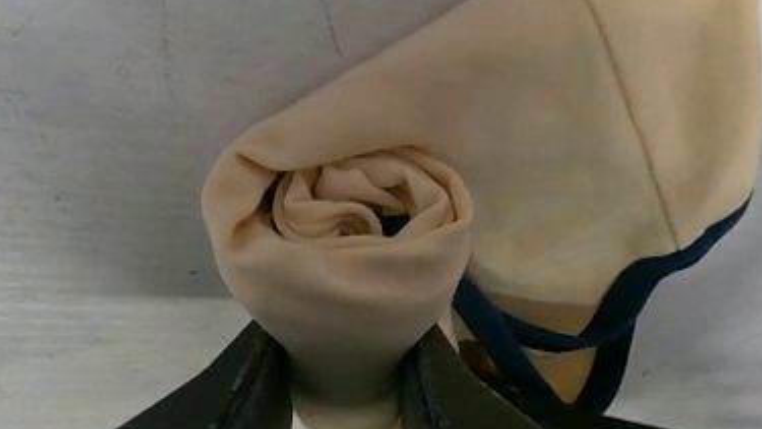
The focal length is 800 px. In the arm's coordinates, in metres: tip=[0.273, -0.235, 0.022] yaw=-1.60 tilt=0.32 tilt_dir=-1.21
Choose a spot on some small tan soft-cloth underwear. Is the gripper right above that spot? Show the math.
Small tan soft-cloth underwear: pixel (559, 133)
Going straight down, the gripper lands at: (351, 320)
Error right in the image ≈ 0.037 m
Error up in the image ≈ 0.035 m
Image right, in the arm's axes = (cos(yaw), sin(yaw)) = (cos(-1.60), sin(-1.60)) = (-0.029, -1.000)
Image up, in the arm's axes = (-sin(yaw), cos(yaw)) = (1.000, -0.029)
Move = error right × image right + error up × image up = 0.037 × (-0.029, -1.000) + 0.035 × (1.000, -0.029) = (0.034, -0.038) m
Target = tip + move = (0.273, -0.235) + (0.034, -0.038) = (0.307, -0.273) m
Length of the move = √(0.034² + (-0.038)²) = 0.051 m
Lined up (within 0.02 m)? 0.051 ≥ 0.02, so no
